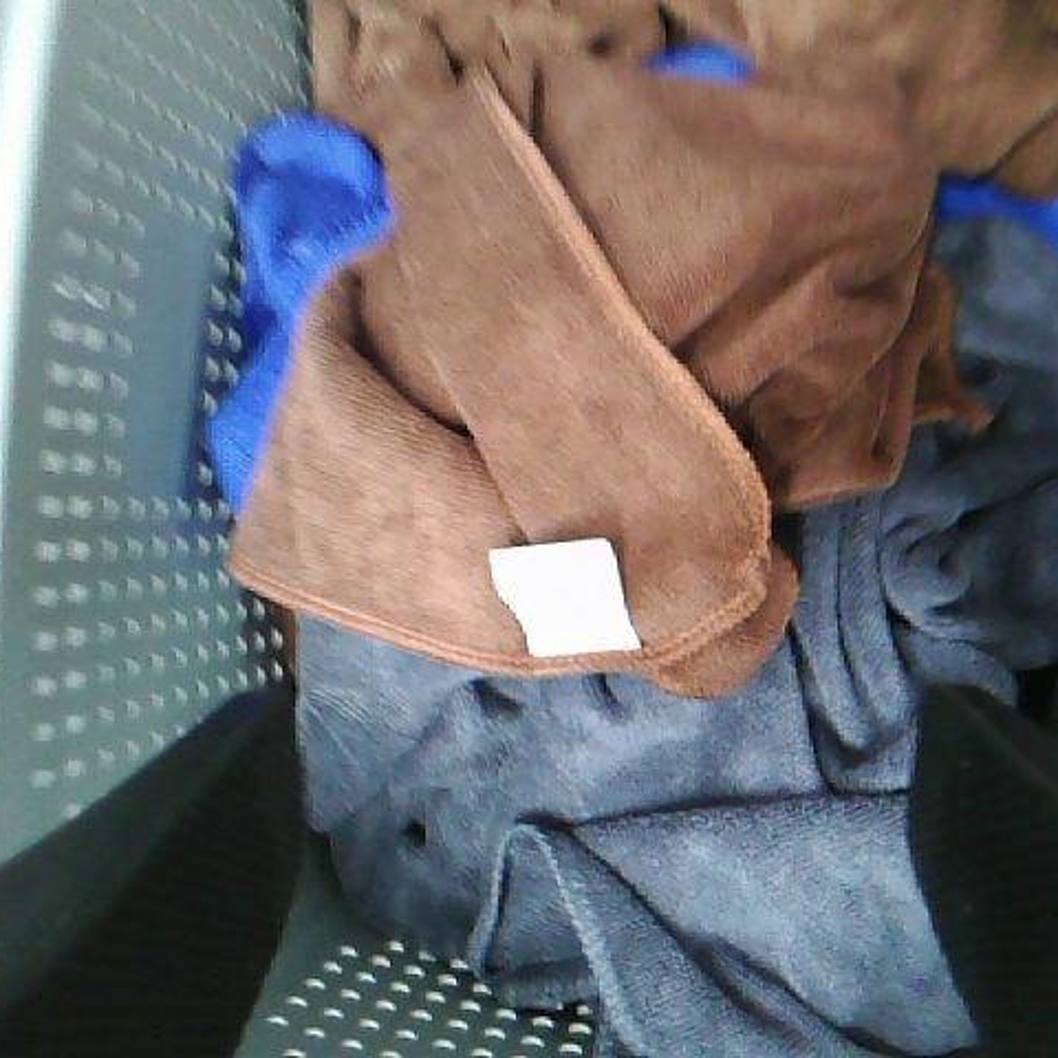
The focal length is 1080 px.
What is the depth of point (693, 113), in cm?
27.2
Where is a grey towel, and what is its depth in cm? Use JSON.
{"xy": [785, 882], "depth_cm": 25.6}
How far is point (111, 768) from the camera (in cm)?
27.5
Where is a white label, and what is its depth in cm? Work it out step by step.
Location: (565, 596)
Edge pixels: (507, 606), (623, 594)
Apparent span = sqrt((623 - 507)^2 + (606 - 594)^2) = 117 px
Physical span ≈ 2.7 cm
Depth = focal length * physical span / apparent span = 1080 * 2.7 / 117 = 24.9 cm
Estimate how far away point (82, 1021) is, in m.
0.072
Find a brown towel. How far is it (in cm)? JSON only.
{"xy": [629, 289], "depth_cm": 23.9}
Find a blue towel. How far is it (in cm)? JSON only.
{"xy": [296, 199], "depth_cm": 31.7}
